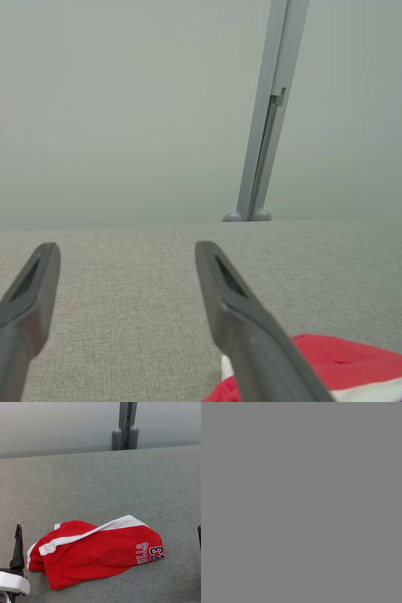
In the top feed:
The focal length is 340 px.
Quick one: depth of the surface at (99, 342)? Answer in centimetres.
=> 24 centimetres
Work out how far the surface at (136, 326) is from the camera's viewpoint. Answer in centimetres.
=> 26 centimetres
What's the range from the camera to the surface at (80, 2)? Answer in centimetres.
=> 55 centimetres
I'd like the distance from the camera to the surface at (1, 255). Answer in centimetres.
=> 34 centimetres
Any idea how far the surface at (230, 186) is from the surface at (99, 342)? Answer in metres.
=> 0.56 metres
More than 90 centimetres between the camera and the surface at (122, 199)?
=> no
